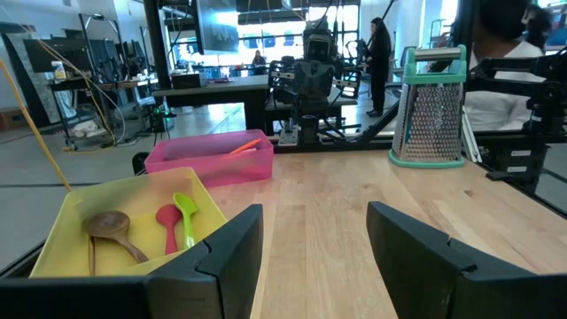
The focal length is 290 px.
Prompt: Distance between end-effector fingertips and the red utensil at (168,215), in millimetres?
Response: 420

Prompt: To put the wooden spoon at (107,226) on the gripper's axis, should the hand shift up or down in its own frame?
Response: down

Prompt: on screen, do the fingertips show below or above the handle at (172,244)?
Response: Above.

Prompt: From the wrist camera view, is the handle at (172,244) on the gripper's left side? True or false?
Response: True.

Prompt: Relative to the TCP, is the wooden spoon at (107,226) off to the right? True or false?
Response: False.

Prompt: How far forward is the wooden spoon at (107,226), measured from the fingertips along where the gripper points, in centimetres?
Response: 27.1

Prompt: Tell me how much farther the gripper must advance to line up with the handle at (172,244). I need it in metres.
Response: 0.242

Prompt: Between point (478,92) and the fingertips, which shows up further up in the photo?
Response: Point (478,92).

